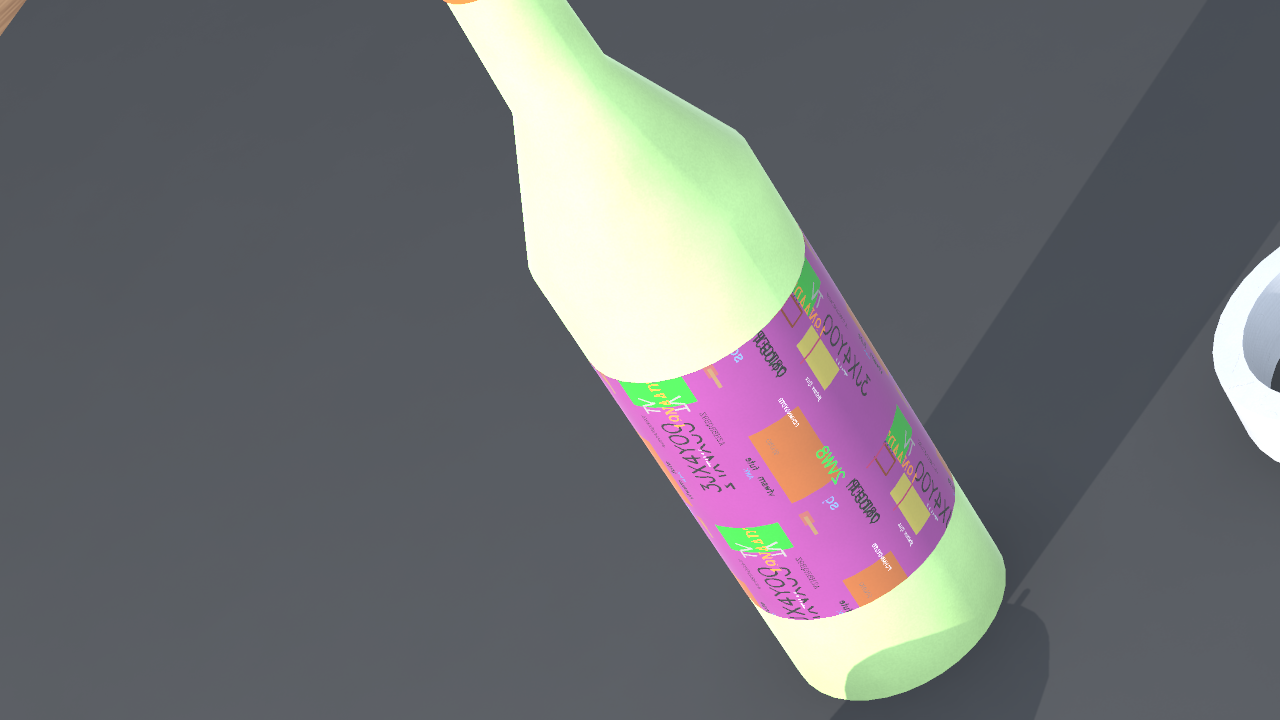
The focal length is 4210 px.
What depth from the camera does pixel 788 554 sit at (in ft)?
4.28

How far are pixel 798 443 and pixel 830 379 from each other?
22mm

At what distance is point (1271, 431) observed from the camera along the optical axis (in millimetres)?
1321

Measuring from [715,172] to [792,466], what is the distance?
0.10 metres

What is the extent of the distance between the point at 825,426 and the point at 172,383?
0.46 m

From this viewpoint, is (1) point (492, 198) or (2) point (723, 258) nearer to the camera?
(2) point (723, 258)

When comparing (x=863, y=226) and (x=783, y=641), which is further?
(x=863, y=226)

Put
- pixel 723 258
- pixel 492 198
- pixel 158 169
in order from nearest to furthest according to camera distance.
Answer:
pixel 723 258, pixel 492 198, pixel 158 169

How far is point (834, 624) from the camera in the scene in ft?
4.34

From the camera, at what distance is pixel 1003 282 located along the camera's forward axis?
4.808 feet

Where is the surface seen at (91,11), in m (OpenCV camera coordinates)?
(-0.250, -0.159, 1.919)

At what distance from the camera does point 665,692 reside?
1396mm

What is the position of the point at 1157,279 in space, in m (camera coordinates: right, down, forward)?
(0.175, -0.027, 1.427)

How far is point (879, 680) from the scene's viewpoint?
52.70 inches

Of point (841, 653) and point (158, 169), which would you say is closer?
point (841, 653)

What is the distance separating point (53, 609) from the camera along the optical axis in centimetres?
159.7

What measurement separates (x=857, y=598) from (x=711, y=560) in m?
0.13

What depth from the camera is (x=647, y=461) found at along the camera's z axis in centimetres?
148.9

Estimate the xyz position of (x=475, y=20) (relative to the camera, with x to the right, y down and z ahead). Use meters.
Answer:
(-0.047, -0.097, 1.203)

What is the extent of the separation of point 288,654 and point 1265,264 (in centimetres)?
38.2

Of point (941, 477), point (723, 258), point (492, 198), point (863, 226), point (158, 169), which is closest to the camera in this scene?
point (723, 258)

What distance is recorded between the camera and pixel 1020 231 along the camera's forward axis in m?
1.48
